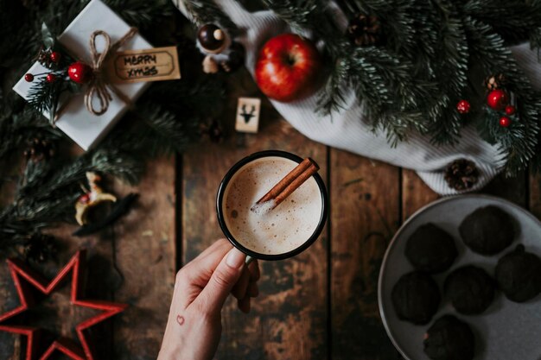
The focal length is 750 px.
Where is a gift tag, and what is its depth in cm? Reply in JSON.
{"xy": [144, 66], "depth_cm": 70.8}
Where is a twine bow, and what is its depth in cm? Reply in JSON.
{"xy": [98, 75], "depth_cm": 69.5}
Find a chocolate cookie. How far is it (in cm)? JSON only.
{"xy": [487, 230], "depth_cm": 71.7}
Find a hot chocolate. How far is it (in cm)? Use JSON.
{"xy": [265, 219], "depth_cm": 63.2}
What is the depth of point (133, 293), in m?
0.769
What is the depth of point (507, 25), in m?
0.710
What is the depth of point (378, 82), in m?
0.692
